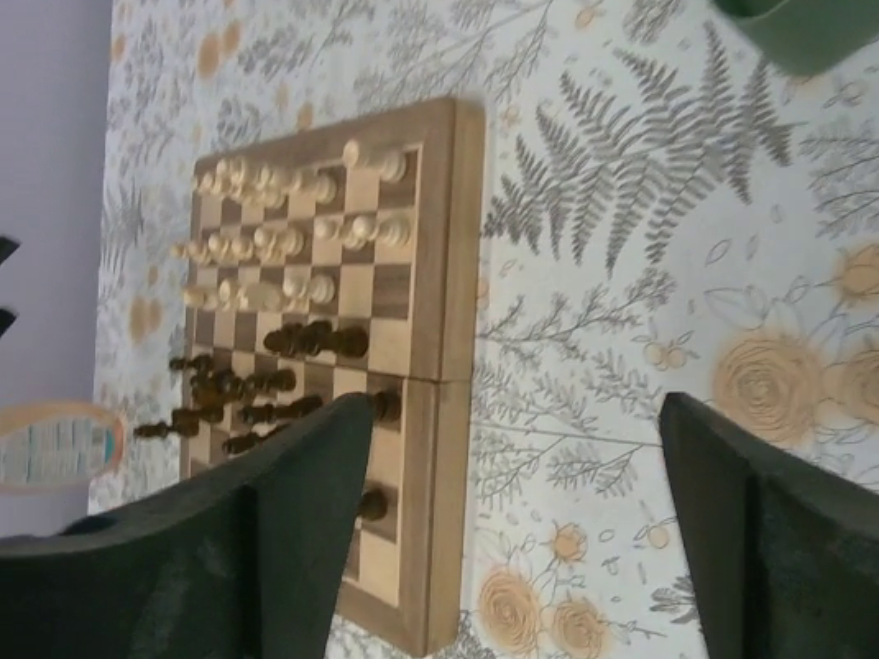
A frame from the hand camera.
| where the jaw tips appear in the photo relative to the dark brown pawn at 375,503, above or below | above |
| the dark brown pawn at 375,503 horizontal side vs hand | left |
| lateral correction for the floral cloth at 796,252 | right |
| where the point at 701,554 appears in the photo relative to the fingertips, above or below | below |
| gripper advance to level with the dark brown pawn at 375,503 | 7 centimetres |
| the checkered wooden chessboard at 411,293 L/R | left |
